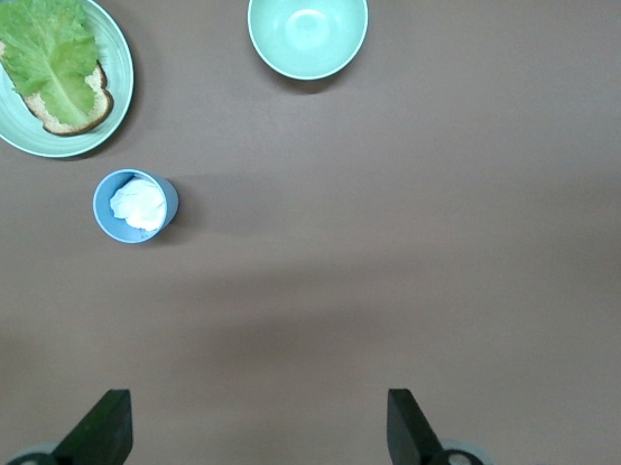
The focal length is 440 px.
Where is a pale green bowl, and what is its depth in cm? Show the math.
Pixel: (308, 5)
Endpoints: (248, 20), (367, 20)
Size in the image = 367 - 248 = 119 px
Actual size ≈ 13.4 cm
Distance from the camera = focal length · actual size / size in the image = 440 · 13.4 / 119 = 49.5 cm
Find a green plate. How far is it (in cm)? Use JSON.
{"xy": [1, 109], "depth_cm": 52.8}
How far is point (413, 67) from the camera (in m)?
0.540
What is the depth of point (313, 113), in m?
0.546
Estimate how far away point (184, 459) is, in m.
0.611
